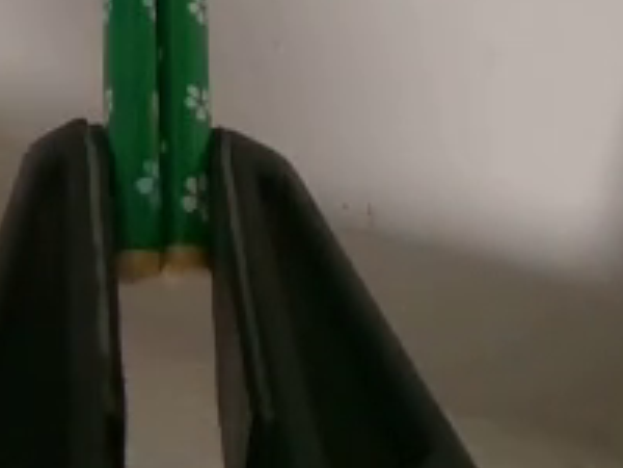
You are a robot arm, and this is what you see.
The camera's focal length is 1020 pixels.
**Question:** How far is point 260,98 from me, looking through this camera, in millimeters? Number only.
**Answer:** 376

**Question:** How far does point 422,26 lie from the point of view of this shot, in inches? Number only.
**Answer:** 15.2

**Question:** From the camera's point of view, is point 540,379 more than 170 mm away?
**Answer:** Yes

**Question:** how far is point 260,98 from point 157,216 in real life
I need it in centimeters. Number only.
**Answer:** 23.6

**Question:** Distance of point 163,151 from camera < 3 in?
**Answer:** No

